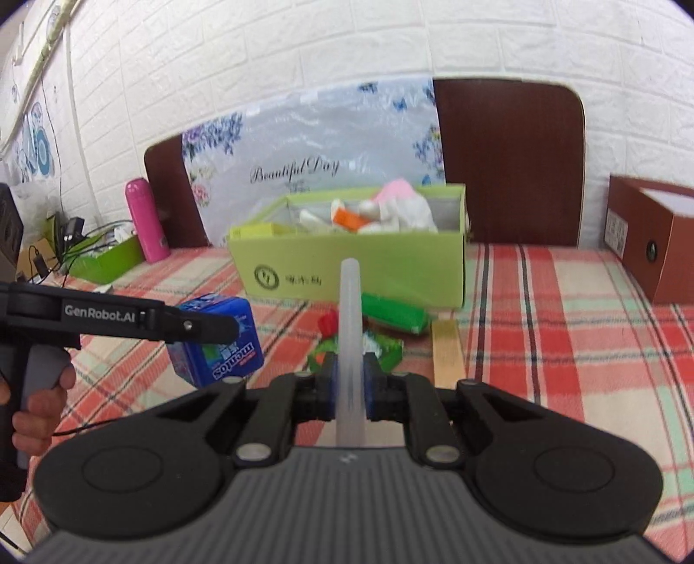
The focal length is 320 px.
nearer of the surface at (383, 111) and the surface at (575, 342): surface at (575, 342)
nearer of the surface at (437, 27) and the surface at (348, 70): surface at (437, 27)
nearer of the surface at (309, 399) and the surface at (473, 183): surface at (309, 399)
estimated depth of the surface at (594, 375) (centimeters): 20.8
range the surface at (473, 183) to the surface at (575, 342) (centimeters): 26.0
